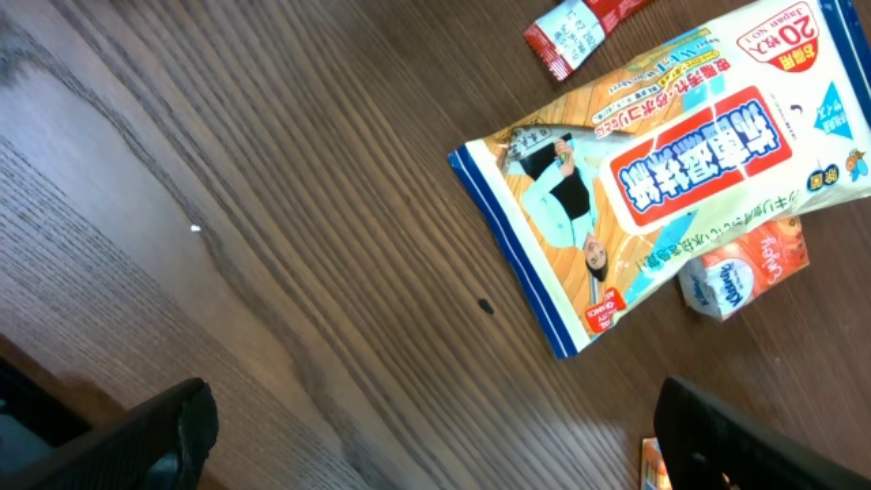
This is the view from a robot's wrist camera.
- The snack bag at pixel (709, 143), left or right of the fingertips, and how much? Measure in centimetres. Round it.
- right 14 centimetres
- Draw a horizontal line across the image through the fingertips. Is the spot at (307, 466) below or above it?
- below
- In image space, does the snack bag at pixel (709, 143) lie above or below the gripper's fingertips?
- above
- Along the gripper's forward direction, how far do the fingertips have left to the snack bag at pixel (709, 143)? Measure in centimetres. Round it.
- 16 centimetres
